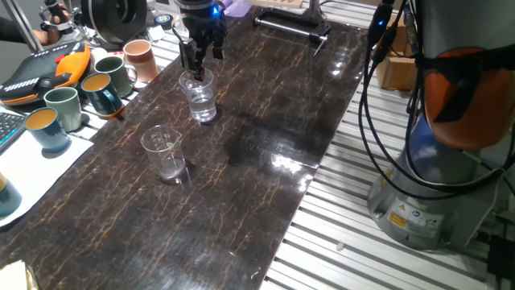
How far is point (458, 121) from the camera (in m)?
0.488
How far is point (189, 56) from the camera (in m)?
0.734
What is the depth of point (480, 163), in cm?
51.7
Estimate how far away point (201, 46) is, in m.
0.757
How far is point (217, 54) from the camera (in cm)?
85.4
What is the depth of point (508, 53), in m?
0.444
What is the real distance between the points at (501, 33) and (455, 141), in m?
0.144
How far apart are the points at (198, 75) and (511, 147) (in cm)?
57.4
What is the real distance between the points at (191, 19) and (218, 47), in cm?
13.4
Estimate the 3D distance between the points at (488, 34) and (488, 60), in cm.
3.1
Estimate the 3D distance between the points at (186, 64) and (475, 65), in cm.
51.6
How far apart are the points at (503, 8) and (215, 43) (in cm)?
56.1
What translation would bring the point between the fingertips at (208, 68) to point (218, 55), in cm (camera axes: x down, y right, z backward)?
-3.4, 2.0, -2.0
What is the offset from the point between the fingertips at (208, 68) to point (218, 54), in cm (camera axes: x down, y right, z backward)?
-3.5, 2.0, -1.8
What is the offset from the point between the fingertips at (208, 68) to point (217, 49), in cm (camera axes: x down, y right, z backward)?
-4.4, 1.9, -0.9
